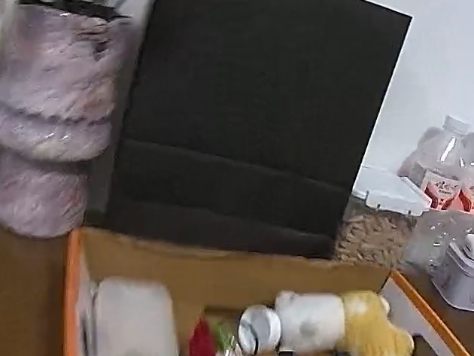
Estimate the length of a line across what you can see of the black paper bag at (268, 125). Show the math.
Physical size ≈ 25.4 cm
Opposite edges: (131, 80), (363, 156)
Size in the image = sqrt((363 - 131)^2 + (156 - 80)^2) = 244 px
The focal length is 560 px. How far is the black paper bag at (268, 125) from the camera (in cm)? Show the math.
Distance from the camera = focal length * physical size / size in the image = 560 * 25.4 / 244 = 58.3 cm
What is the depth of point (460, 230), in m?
0.757
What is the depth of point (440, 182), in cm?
72.6
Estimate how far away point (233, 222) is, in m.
0.602
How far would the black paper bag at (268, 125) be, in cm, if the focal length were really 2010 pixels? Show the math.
Distance from the camera = focal length * physical size / size in the image = 2010 * 25.4 / 244 = 209.2 cm
